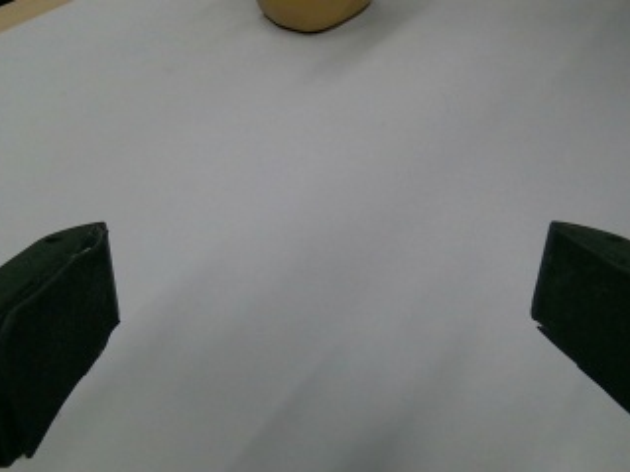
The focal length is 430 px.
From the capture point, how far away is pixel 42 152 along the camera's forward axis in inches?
8.37

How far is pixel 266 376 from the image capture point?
142 millimetres

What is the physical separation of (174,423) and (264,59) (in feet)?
0.696

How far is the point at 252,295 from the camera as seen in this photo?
0.161 m

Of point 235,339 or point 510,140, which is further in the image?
point 510,140

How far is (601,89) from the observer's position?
0.777 feet

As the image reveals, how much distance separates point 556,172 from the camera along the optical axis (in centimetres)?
19.9

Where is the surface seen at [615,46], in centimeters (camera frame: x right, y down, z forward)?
(18.0, -11.4, 26.3)

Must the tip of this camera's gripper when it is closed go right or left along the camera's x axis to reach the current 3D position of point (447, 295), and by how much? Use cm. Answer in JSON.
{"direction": "right", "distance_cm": 4.4}

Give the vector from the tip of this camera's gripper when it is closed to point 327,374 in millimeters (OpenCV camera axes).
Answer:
(-1, 44, 30)

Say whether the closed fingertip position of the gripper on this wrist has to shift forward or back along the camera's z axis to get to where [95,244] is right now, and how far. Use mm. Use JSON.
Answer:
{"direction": "back", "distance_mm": 32}

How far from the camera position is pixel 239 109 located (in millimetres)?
232

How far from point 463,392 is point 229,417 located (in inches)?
2.96

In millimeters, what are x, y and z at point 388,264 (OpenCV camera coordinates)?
(29, 11, 169)

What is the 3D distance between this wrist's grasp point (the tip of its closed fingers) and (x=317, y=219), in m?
0.072

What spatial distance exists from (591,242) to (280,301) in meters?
0.103

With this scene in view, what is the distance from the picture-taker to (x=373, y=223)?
18.1 centimetres

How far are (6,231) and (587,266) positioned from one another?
21.1 cm

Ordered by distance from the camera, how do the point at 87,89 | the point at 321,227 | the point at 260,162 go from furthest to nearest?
the point at 87,89 > the point at 260,162 > the point at 321,227

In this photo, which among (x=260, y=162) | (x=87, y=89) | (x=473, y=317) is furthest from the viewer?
(x=87, y=89)

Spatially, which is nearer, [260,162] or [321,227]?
[321,227]

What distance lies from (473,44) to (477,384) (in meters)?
0.215

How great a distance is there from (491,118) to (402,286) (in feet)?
0.375

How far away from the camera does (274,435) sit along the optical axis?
130 millimetres

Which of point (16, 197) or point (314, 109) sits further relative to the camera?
point (314, 109)

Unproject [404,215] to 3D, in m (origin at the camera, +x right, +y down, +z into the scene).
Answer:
(0.038, -0.009, 0.184)

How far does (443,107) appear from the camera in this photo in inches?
9.02
